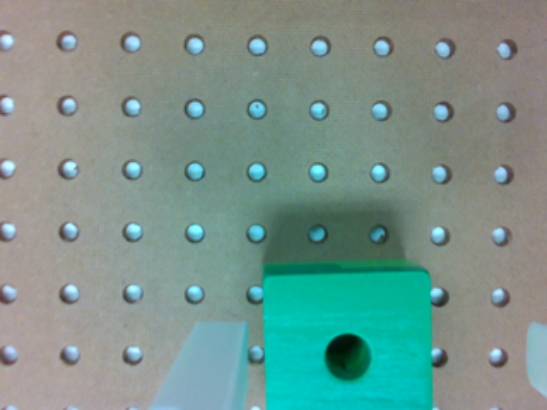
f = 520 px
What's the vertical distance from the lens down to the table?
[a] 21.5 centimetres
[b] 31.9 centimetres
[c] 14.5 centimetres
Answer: [a]
